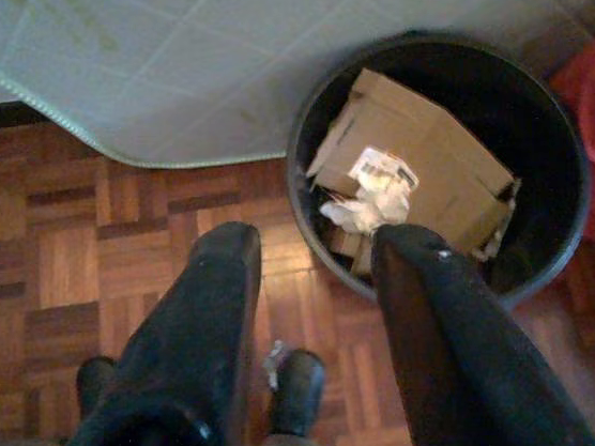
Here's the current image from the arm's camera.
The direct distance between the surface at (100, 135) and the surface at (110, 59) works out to 188 mm.
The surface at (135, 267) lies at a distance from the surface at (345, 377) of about 373 mm.
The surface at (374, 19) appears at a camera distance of 408 mm.
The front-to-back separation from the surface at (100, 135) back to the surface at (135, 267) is 131 mm.
